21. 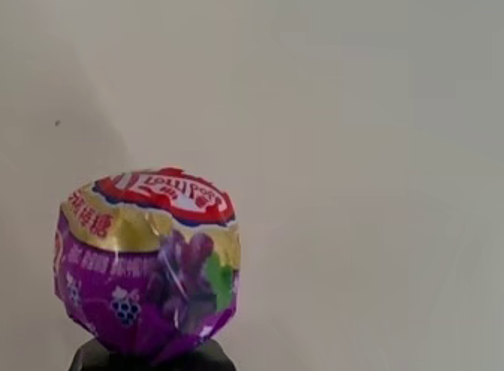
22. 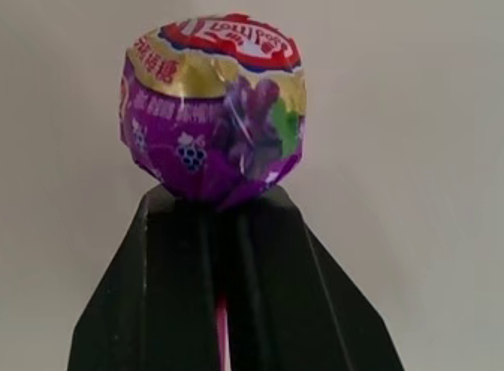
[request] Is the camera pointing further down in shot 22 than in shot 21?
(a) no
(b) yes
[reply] b
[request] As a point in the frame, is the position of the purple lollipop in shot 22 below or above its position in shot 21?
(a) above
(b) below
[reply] a
